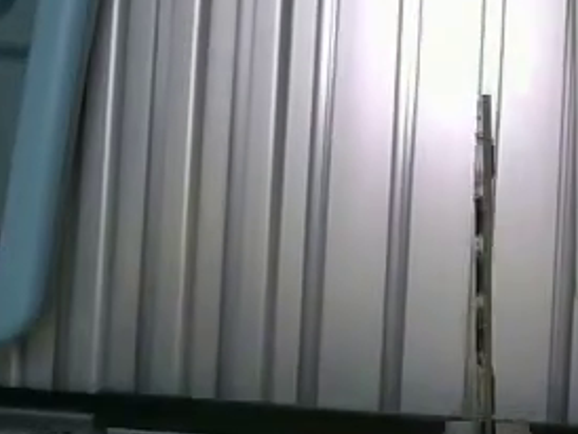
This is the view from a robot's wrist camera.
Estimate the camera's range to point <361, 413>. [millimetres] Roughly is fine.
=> 386 mm.
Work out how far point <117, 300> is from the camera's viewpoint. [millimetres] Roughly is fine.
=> 418 mm.
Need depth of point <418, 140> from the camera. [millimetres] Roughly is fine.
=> 387 mm.
